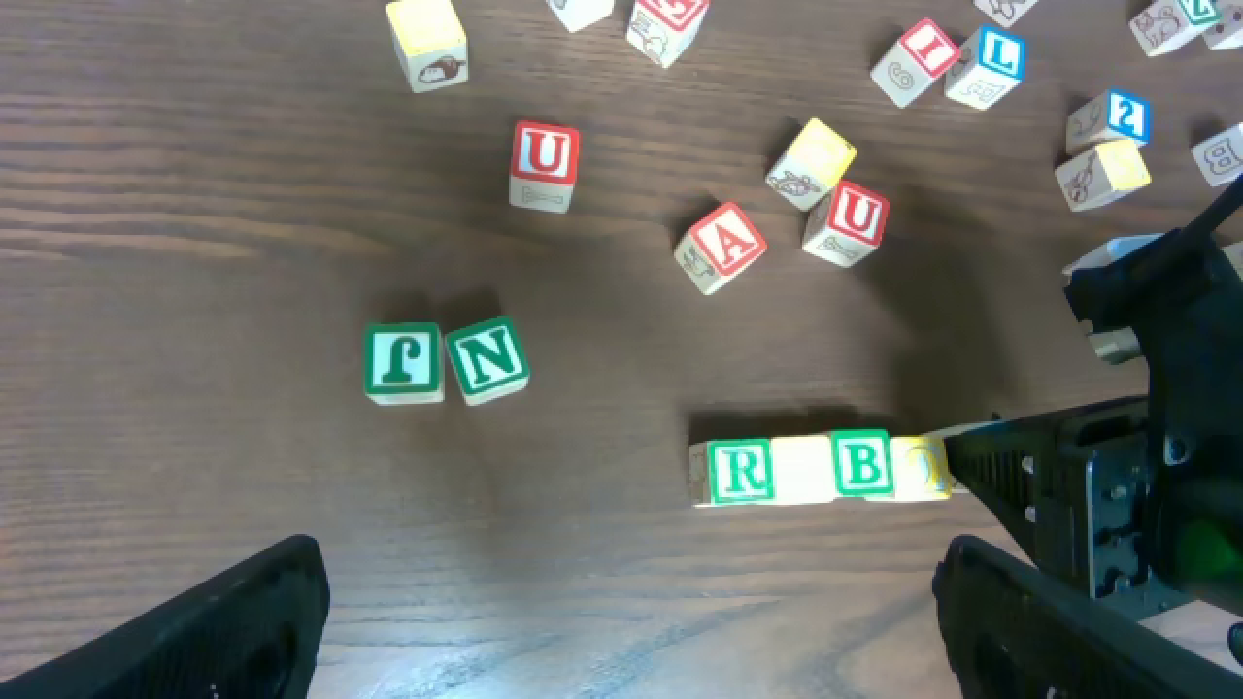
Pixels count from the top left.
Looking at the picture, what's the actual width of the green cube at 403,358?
3.1 centimetres
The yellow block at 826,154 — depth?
32.4 centimetres
